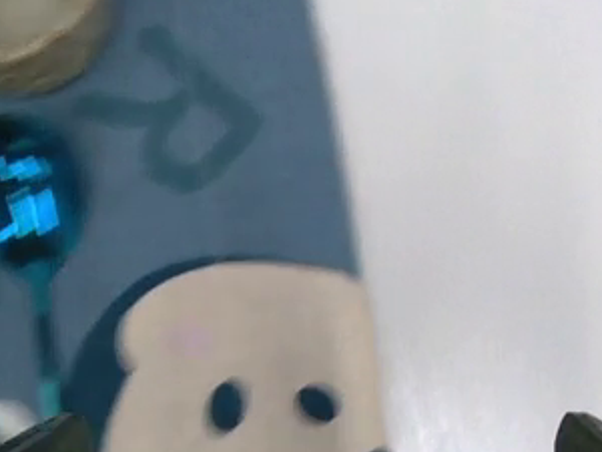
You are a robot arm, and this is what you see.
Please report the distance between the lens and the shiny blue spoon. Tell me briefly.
Its depth is about 25.8 cm.
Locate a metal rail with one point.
I can't find the metal rail in this picture.
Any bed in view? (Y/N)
N
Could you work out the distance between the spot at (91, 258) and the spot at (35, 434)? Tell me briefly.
I get 15.2 cm.
